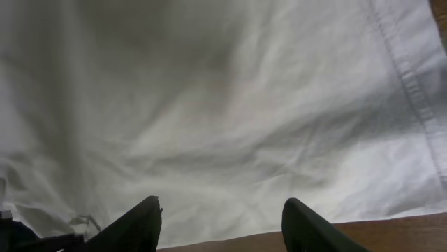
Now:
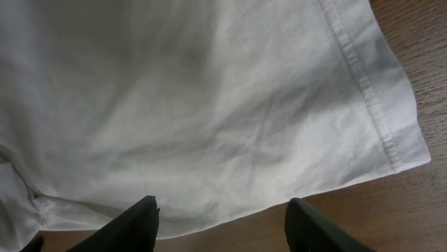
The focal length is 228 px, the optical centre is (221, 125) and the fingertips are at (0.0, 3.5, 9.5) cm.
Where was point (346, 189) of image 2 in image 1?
[392, 221]
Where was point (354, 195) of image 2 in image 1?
[400, 228]
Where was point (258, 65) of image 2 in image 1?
[307, 87]
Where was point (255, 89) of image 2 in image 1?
[301, 110]
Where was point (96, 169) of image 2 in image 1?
[132, 173]
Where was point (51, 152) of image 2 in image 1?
[92, 153]
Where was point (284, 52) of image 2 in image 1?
[336, 76]
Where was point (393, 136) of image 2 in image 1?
out of view
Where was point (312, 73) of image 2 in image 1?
[365, 98]
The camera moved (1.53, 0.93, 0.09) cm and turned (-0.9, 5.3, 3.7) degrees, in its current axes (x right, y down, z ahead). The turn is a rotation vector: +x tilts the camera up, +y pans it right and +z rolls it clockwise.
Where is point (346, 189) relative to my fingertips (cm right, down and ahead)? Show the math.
Same point in image 1: (392, 221)
Lens distortion: small
With the camera's turn undone = (392, 221) rotated by (0.9, -5.3, -3.7) degrees = (365, 201)
Parallax in x = 365 - 346 = 19 px
Pixels from centre = 365 - 221 = 144 px
Depth = (focal length * move right - pixels from centre * move ahead) / parallax = (228 * 1.53 - 144 * 0.09) / 19 = (348.84 - 12.96) / 19 = 335.88 / 19 = 17.7 cm
Right of the camera: about 9.9 cm
Down from the camera: about 5.0 cm
Offset = (right, down, depth) - fingertips = (9.9, 5.0, 17.7) - (0.0, 3.5, 9.5) = (9.9, 1.5, 8.2) cm
Is that point where the fingertips would close? no
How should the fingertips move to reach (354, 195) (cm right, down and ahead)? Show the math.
Same point in image 1: (400, 228)
Lens distortion: small
With the camera's turn undone = (400, 228) rotated by (0.9, -5.3, -3.7) degrees = (373, 207)
Parallax in x = 373 - 354 = 19 px
Pixels from centre = 373 - 221 = 152 px
Depth = (focal length * move right - pixels from centre * move ahead) / parallax = (228 * 1.53 - 152 * 0.09) / 19 = (348.84 - 13.68) / 19 = 335.16 / 19 = 17.6 cm
Right of the camera: about 10.4 cm
Down from the camera: about 5.5 cm
Offset = (right, down, depth) - fingertips = (10.4, 5.5, 17.6) - (0.0, 3.5, 9.5) = (10.4, 2.0, 8.1) cm
Is that point where the fingertips would close? no
